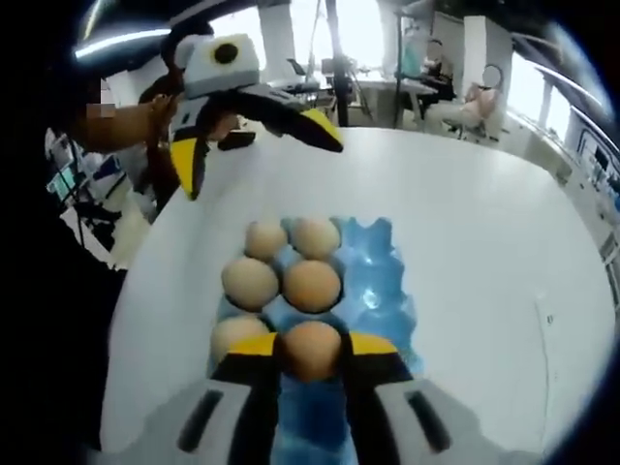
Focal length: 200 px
Q: Depth reading at the surface at 306,254?
A: I'd estimate 0.16 m.
Q: Depth reading at the surface at 372,74?
A: I'd estimate 1.79 m.
Q: Depth reading at the surface at 449,114?
A: I'd estimate 1.27 m.
Q: Depth reading at the surface at 287,142?
A: I'd estimate 0.41 m.
